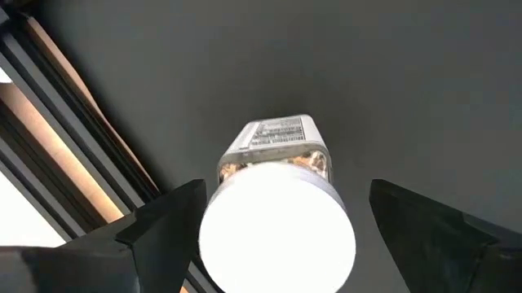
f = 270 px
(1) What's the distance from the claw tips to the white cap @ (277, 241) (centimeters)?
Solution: 3.8 cm
